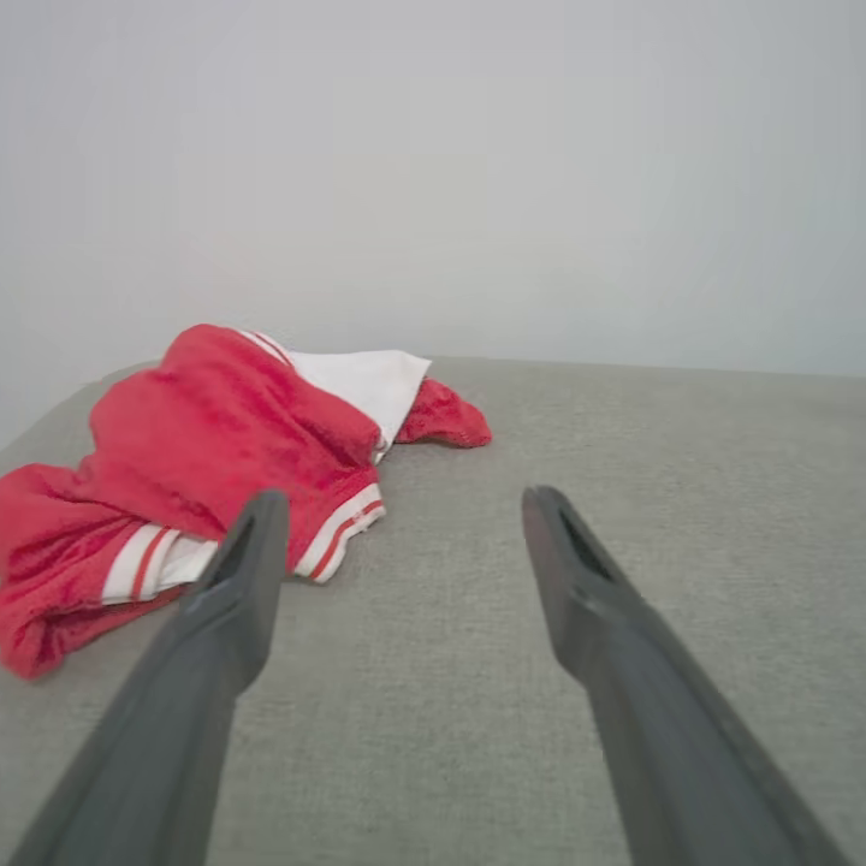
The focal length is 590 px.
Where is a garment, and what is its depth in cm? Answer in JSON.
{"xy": [251, 416], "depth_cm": 28.5}
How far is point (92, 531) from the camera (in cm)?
25.7
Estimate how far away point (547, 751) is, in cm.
20.9
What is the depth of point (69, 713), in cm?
22.7
